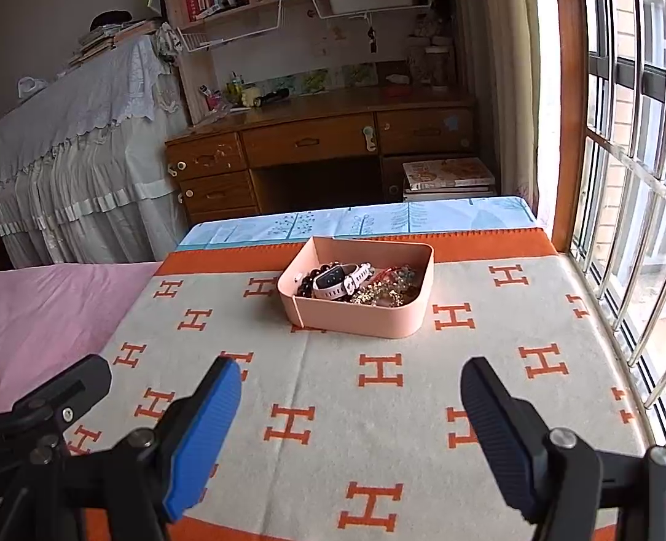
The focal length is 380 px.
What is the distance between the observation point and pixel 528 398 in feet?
1.006

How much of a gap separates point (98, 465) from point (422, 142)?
1.257 meters

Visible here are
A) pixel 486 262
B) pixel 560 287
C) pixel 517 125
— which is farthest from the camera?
pixel 517 125

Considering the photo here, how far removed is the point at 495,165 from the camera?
1034 mm

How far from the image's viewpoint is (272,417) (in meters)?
0.351

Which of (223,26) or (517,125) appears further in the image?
(223,26)

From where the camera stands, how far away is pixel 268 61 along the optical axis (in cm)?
156.1

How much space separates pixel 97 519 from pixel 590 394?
0.505 m

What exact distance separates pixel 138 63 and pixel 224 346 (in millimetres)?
1428

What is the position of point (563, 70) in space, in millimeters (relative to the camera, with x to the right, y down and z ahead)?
(560, -489, 696)

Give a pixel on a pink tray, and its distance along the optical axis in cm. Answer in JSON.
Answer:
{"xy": [362, 316], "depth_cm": 40.5}

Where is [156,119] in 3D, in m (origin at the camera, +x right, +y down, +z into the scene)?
(-0.757, -0.634, 1.378)

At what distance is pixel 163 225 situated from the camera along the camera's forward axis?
1490mm

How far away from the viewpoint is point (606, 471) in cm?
6.2

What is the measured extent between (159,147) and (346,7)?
0.945 meters

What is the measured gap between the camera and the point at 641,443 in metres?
0.226

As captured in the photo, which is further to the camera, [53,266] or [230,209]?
[230,209]

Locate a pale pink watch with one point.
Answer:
(340, 281)

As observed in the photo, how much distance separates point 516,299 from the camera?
418 mm
